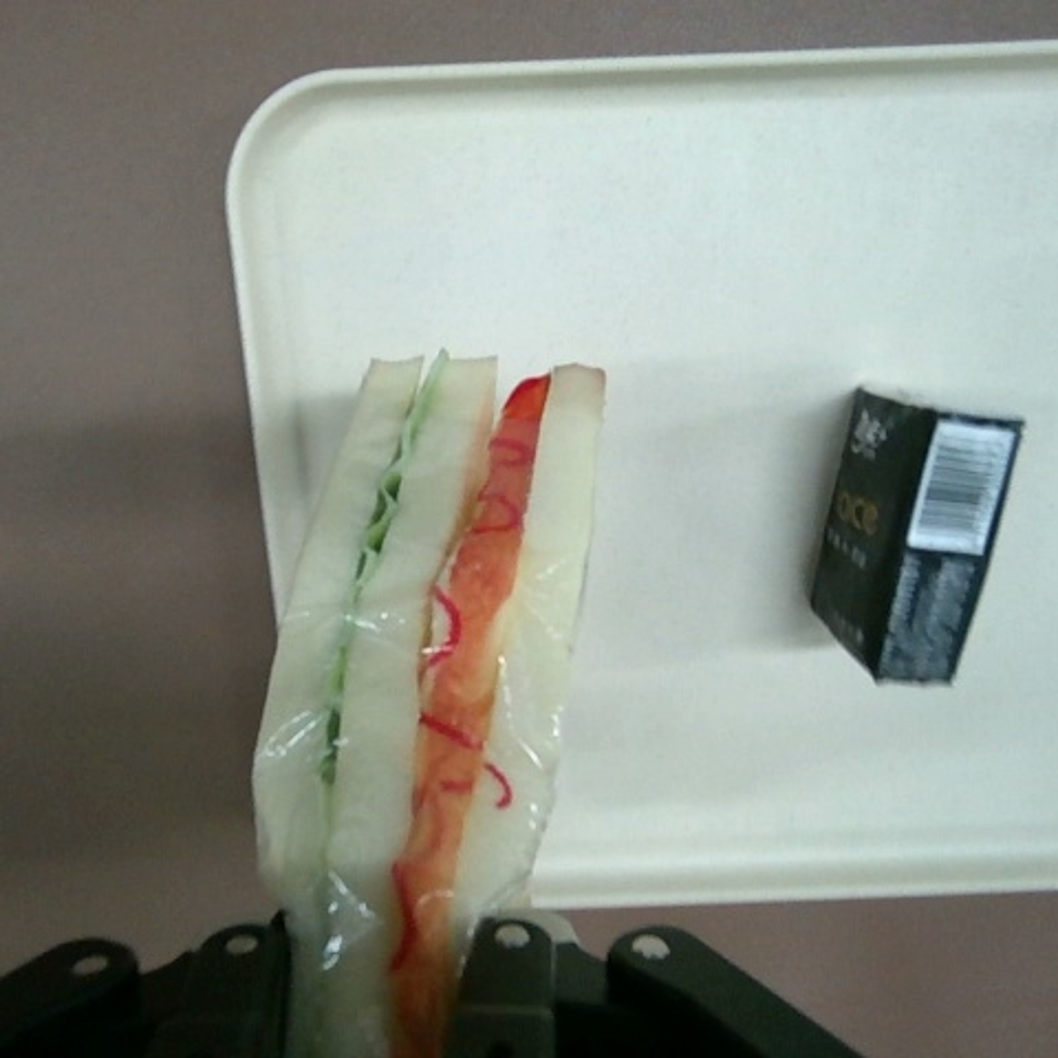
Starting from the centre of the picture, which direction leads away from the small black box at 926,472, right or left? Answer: left
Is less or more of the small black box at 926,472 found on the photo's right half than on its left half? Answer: more
